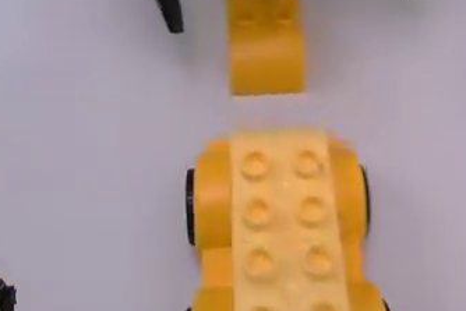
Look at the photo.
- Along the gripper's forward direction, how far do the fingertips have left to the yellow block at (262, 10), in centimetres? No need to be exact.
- roughly 16 cm
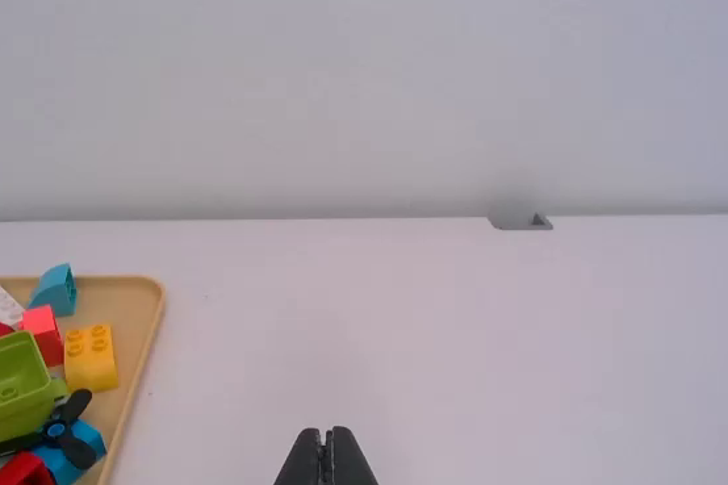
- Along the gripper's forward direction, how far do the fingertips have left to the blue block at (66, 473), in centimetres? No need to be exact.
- roughly 13 cm
